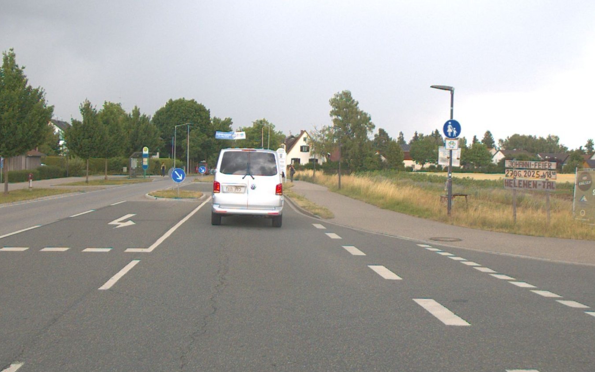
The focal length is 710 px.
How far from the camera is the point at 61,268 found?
10420 mm

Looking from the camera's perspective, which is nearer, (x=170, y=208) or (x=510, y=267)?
(x=510, y=267)

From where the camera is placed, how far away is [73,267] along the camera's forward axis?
10435mm

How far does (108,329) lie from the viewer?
6.70 meters

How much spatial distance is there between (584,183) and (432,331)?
18.7 metres

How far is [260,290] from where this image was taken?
8.97m

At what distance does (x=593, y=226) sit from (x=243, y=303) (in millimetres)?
13974

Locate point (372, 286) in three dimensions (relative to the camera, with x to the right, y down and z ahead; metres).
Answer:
(0.97, 1.24, 9.34)

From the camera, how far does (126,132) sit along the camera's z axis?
65520mm

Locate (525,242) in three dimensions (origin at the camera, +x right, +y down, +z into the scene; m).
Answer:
(5.19, 1.21, 16.63)

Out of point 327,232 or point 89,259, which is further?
point 327,232

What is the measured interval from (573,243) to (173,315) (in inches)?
466

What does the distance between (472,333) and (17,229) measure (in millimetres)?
12718

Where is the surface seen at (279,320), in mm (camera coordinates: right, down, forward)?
(-188, 1280, 7177)

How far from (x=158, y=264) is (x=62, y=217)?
1063 centimetres

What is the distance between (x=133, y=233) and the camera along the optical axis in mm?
15730

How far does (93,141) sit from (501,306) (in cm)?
5193

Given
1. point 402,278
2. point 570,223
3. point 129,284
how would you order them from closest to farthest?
point 129,284, point 402,278, point 570,223

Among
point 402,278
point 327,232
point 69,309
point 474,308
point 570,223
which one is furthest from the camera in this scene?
point 570,223

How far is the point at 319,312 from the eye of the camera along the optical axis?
296 inches

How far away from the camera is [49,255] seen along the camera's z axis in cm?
1183

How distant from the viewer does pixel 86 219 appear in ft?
63.8

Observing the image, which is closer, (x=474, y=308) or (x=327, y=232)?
(x=474, y=308)
